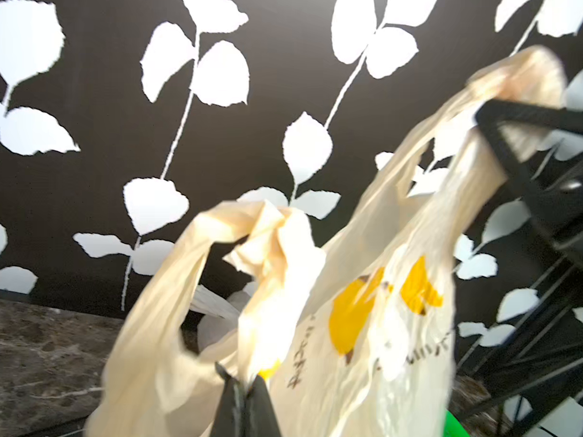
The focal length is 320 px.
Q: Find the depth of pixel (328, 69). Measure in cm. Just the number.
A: 45.2
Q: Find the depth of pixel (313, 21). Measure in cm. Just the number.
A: 41.6
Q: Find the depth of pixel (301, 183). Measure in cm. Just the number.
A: 53.0
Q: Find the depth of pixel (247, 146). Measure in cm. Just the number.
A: 47.2
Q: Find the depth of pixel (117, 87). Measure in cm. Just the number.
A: 38.0
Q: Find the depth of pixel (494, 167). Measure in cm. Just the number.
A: 22.3
